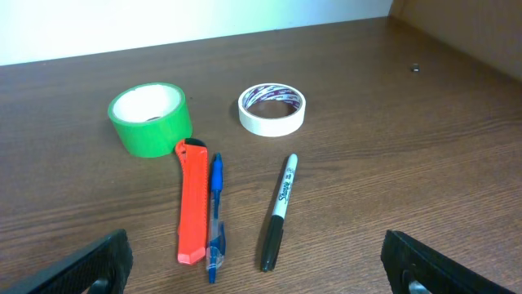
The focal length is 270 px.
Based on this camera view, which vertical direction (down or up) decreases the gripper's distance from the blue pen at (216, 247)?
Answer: down
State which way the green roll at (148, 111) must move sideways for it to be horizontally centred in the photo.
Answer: right
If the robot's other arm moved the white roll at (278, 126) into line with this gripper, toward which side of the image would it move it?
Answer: left
